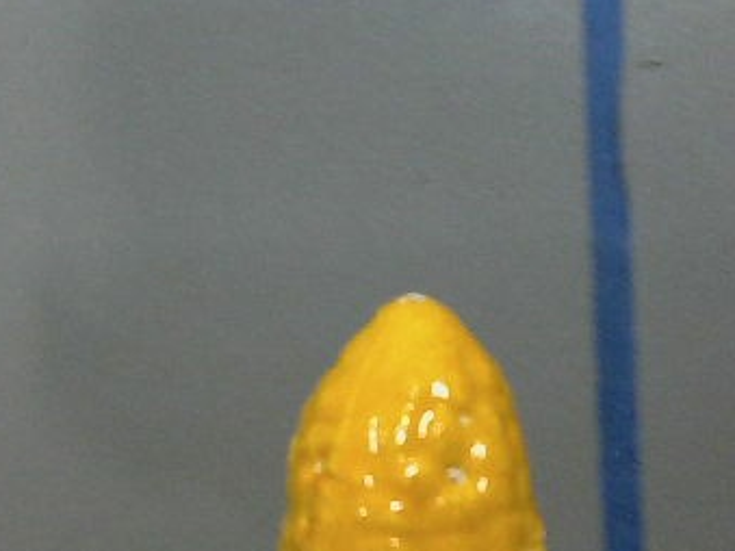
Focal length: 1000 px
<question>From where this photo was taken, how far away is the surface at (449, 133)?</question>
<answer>26.1 cm</answer>
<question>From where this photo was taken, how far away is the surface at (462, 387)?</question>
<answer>12.7 cm</answer>
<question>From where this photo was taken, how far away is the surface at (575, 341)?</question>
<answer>25.3 cm</answer>
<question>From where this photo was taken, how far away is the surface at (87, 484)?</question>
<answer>26.6 cm</answer>
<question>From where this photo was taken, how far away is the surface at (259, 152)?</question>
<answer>26.7 cm</answer>
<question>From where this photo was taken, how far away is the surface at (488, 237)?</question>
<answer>25.8 cm</answer>
